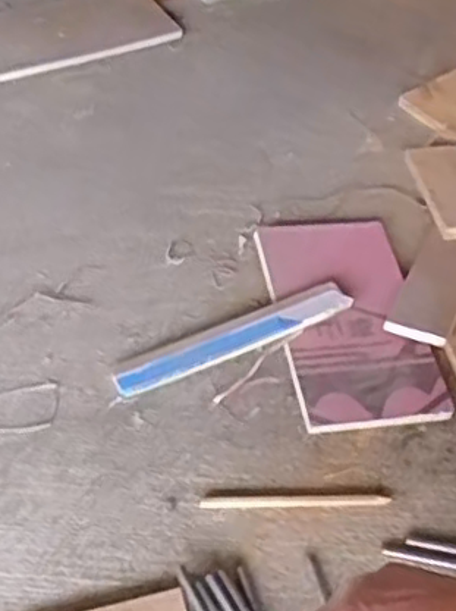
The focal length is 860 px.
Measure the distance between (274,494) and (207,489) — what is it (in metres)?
0.048

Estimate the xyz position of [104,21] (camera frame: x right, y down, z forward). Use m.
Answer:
(-0.149, -0.346, 1.075)

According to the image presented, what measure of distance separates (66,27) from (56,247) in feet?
1.351

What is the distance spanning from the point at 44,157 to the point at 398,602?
64.5cm

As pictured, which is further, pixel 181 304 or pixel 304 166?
pixel 304 166

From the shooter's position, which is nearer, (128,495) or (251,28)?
(128,495)

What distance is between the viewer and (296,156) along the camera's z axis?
2.904 feet

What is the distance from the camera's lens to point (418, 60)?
3.491ft

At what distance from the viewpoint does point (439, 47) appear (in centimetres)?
109.0

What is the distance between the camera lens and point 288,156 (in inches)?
34.90

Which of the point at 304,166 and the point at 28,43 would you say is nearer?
the point at 304,166

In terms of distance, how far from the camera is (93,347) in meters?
0.693

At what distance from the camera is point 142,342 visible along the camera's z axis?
69.6 cm

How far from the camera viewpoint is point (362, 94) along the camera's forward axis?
985mm

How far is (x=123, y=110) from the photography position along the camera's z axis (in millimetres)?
937

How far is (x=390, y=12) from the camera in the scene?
1.133 meters

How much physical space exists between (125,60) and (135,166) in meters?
0.186

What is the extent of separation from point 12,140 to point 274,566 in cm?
53.9

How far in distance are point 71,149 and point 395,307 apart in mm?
379

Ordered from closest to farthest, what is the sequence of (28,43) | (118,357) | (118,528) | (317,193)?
1. (118,528)
2. (118,357)
3. (317,193)
4. (28,43)

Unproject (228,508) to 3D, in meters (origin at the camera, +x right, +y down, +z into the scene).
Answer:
(0.000, 0.140, 0.586)

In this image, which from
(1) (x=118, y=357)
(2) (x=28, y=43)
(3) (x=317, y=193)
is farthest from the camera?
(2) (x=28, y=43)

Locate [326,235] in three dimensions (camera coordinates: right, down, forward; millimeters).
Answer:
(90, -63, 778)
